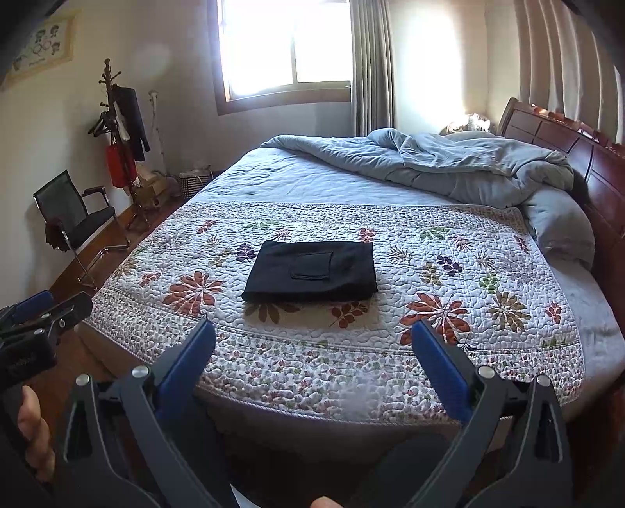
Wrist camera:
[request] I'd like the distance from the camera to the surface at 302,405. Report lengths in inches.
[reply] about 14.8 inches
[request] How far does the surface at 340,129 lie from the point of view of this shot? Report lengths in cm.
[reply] about 205.7 centimeters
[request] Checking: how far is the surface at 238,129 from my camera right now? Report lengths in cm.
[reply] about 218.8 centimeters
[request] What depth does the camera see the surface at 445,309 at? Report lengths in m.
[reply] about 0.495 meters
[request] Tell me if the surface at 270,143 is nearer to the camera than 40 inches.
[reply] no
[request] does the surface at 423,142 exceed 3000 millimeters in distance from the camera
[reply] no
